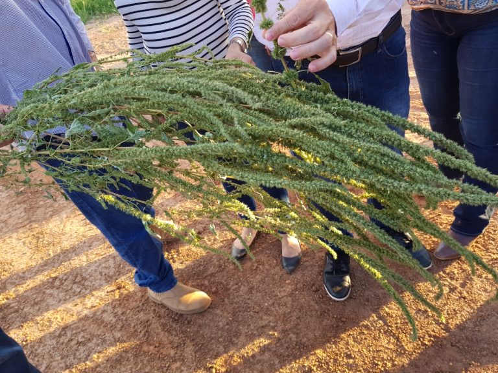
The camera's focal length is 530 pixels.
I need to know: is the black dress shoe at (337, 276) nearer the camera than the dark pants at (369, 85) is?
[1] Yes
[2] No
[2]
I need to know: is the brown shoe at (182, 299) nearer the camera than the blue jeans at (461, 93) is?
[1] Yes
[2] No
[2]
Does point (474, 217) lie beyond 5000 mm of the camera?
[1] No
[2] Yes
[1]
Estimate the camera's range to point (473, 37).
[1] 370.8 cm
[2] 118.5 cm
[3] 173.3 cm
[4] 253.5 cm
[3]
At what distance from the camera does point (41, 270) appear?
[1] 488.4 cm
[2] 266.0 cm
[2]
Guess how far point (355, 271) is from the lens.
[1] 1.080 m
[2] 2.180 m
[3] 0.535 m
[2]
